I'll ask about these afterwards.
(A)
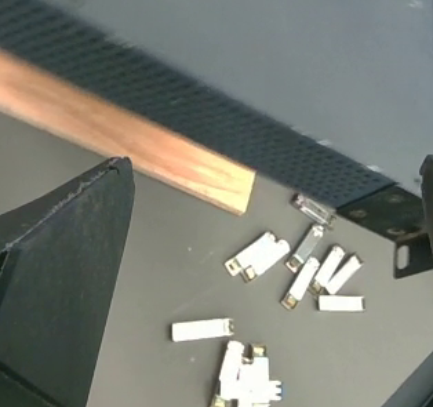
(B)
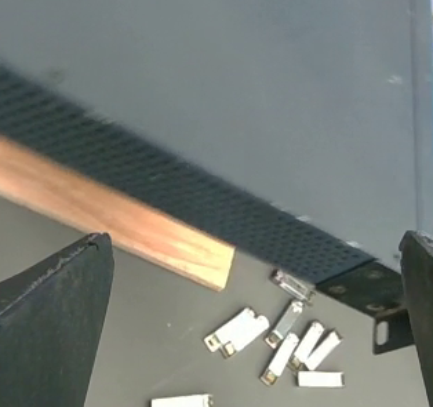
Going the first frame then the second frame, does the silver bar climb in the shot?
no
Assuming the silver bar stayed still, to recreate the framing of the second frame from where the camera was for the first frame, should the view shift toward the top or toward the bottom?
toward the top
